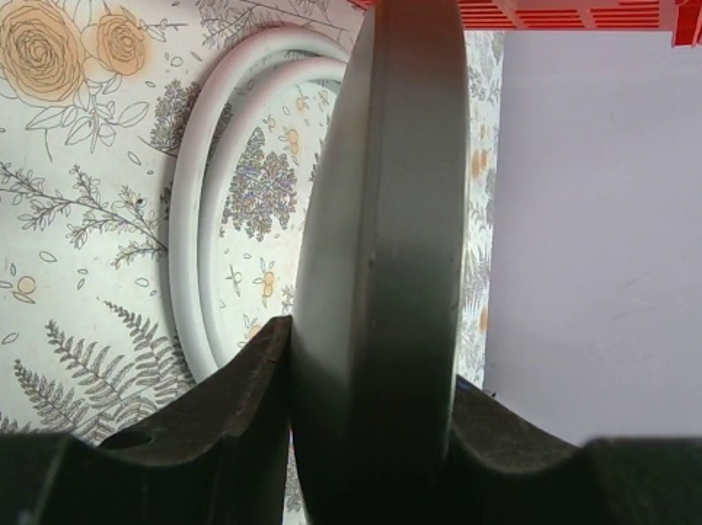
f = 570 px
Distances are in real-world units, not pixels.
Q: Between pixel <364, 117> and pixel <88, 290>, what's the distance?
A: 21.4cm.
Q: Between pixel <19, 390> and pixel <660, 320>, what's the distance?
A: 81.7cm.
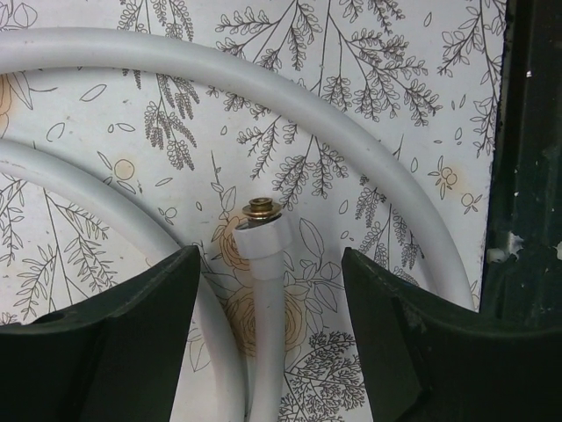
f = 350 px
Q: Between pixel <306, 181> and pixel <426, 98>, what's the distance?
A: 6.3cm.
Q: Between pixel <54, 244> and pixel <438, 374>, what's the distance?
A: 16.7cm.
